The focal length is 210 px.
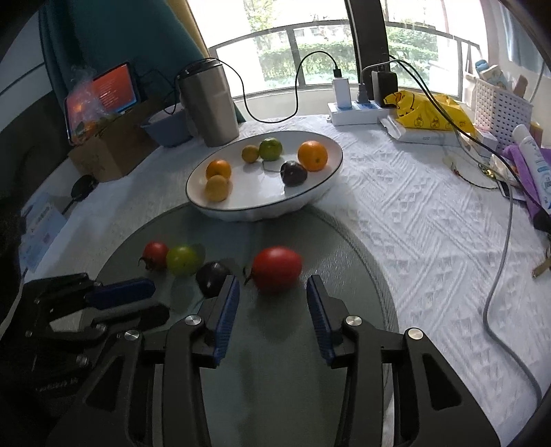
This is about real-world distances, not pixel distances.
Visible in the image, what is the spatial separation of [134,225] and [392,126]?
0.410 metres

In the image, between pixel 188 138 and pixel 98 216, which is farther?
pixel 188 138

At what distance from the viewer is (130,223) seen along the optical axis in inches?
10.38

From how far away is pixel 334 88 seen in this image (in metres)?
0.314

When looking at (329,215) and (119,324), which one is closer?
(119,324)

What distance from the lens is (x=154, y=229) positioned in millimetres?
236

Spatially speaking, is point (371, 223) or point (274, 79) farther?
point (274, 79)

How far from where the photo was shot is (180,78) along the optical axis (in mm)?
284

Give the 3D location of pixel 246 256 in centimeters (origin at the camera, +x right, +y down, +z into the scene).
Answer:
(-2.2, 2.7, 17.6)

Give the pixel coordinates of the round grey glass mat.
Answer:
(344,261)

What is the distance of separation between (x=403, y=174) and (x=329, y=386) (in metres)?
0.221

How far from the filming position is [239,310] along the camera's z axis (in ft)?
0.465

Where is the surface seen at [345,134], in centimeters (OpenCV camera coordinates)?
(11.5, -14.2, 30.0)

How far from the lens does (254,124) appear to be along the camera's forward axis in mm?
420

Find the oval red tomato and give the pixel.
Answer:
(276, 269)

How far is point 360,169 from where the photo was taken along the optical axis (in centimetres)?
22.8

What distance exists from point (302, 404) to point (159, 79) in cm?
72.9

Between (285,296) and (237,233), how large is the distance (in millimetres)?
81

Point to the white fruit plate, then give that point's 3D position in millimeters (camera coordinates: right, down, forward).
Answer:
(331, 178), at (51, -40, 176)

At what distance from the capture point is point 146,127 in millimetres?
377
